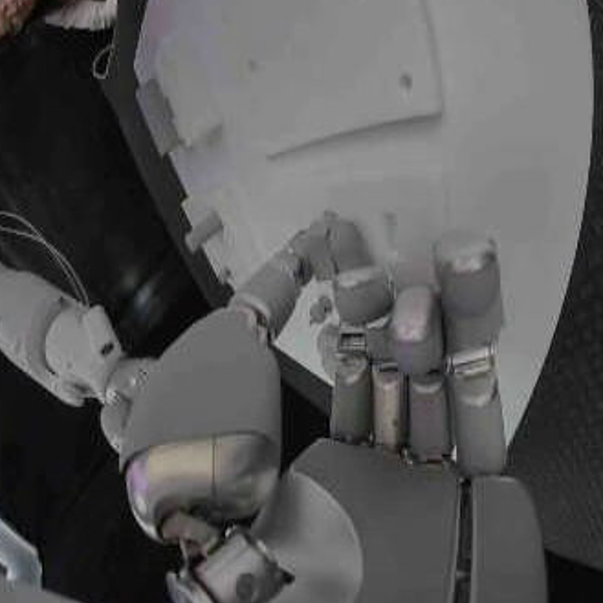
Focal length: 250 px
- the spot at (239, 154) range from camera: 6.7 inches.
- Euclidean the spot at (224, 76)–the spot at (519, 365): 8.6 inches.
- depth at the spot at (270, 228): 7.4 inches.
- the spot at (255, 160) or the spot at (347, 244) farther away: The spot at (255, 160).
